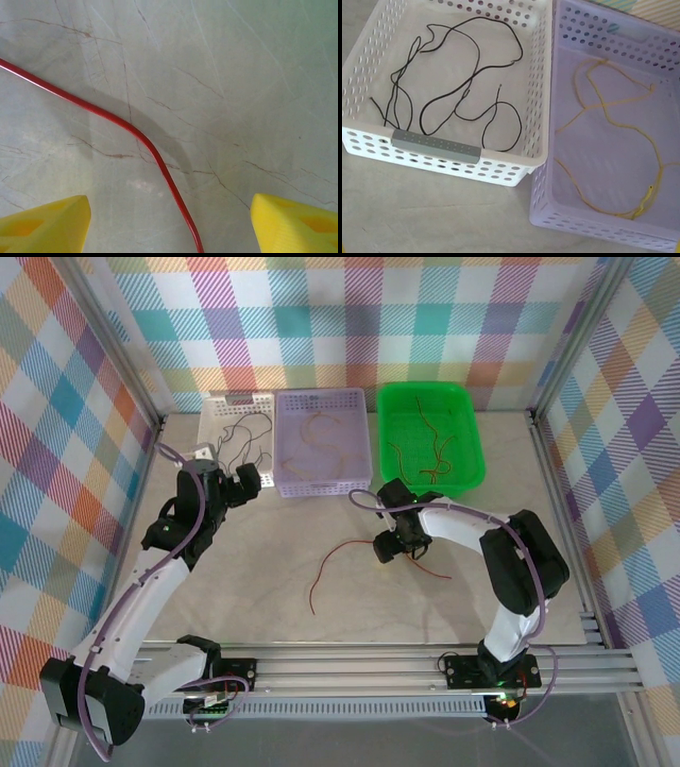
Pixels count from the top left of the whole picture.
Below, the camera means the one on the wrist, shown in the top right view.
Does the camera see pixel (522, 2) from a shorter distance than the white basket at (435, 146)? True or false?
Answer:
False.
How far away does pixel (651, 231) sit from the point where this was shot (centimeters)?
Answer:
29.8 centimeters.
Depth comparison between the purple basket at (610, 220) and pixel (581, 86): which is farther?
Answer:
Pixel (581, 86).
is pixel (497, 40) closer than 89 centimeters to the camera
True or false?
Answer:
True.
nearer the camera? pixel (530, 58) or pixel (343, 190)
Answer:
Pixel (343, 190).
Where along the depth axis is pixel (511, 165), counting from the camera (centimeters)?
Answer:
30.4 centimeters.
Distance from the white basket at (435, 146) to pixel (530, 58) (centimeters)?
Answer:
24.9 centimeters.
